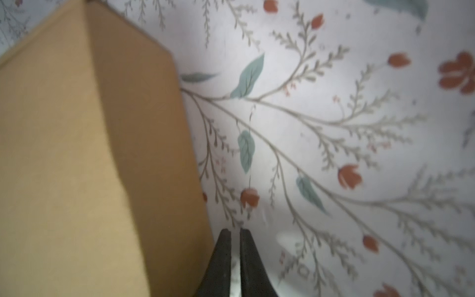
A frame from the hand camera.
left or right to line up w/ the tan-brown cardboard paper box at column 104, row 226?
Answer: left
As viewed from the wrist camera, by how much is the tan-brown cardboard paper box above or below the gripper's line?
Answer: up 3.7 centimetres
